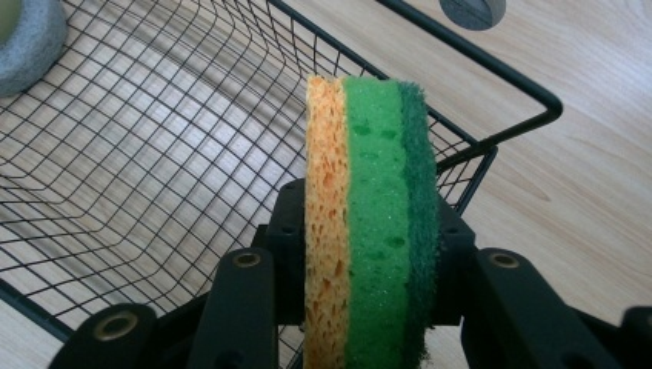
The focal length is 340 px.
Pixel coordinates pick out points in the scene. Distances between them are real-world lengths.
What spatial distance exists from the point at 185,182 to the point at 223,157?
27mm

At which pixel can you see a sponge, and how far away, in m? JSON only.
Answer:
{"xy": [369, 223], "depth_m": 0.064}

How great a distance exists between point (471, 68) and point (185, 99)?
0.189 metres

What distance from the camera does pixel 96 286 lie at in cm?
18.4

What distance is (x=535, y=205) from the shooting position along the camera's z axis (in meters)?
0.213

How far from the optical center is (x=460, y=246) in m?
0.075

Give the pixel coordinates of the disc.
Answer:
(472, 11)

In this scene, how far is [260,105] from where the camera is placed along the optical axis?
0.686ft

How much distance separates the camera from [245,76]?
211 millimetres

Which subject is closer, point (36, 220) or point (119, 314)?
point (119, 314)

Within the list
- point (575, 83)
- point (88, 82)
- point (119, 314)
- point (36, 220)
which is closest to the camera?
point (119, 314)

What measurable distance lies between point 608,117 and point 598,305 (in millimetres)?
126

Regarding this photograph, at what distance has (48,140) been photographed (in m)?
0.195

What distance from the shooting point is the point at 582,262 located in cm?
20.9

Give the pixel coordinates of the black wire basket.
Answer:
(139,154)

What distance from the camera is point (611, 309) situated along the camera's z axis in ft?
0.671

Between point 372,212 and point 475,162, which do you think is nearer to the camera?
point 372,212

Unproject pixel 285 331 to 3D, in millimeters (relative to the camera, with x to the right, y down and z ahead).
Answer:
(-23, 83, 187)

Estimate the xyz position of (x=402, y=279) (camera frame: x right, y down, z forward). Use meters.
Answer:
(0.015, 0.018, 0.063)

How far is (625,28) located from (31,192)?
0.406 metres
